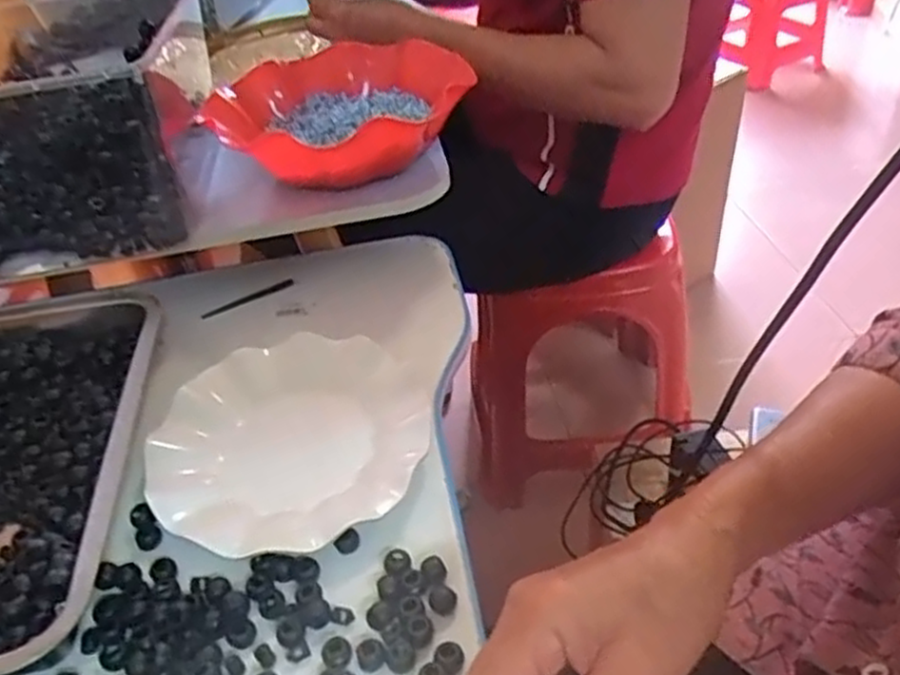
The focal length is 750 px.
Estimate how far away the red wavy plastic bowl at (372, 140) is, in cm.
66.8
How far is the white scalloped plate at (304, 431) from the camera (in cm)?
50.6
